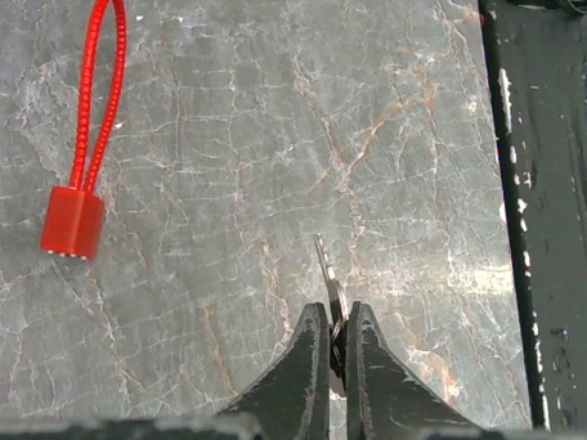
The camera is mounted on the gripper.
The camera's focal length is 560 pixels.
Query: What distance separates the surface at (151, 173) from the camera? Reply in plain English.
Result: The camera is 31.6cm from the surface at (151, 173).
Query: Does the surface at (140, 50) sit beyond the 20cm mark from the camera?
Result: yes
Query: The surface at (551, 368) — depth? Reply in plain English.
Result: 29.3cm from the camera.
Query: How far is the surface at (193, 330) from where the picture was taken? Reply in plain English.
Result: Around 28.9cm.
